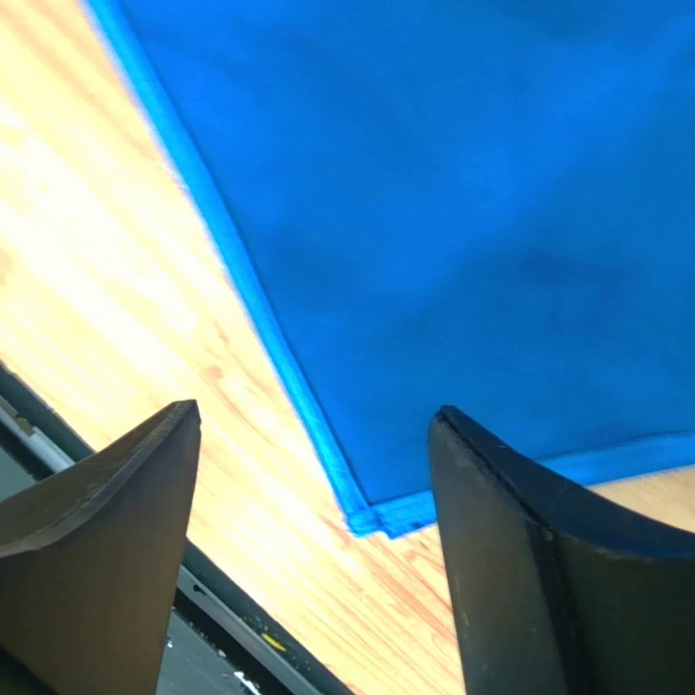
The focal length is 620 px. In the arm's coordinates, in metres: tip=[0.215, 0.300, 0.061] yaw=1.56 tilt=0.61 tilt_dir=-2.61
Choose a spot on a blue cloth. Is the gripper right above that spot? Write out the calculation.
Blue cloth: pixel (571, 206)
Going straight down, the gripper lands at: (364, 347)
Gap right in the picture ≈ 0.055 m
Gap up in the picture ≈ 0.045 m
Picture right, in the arm's axes = (cos(yaw), sin(yaw)) = (cos(1.56), sin(1.56)) = (0.011, 1.000)
Picture up, in the arm's axes = (-sin(yaw), cos(yaw)) = (-1.000, 0.011)
Move = gap right × picture right + gap up × picture up = 0.055 × (0.011, 1.000) + 0.045 × (-1.000, 0.011) = (-0.044, 0.055) m
Goal = tip + move = (0.215, 0.300) + (-0.044, 0.055) = (0.171, 0.355) m
Length of the move = √((-0.044)² + 0.055²) = 0.070 m
Lined up (within 0.02 m)? 0.070 ≥ 0.02, so no
